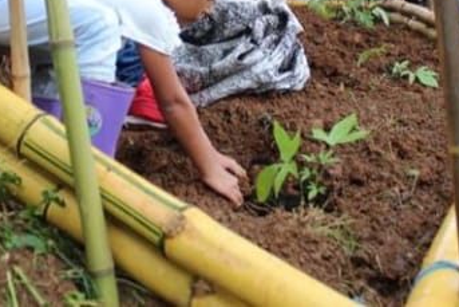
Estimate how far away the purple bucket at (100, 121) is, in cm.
210.0
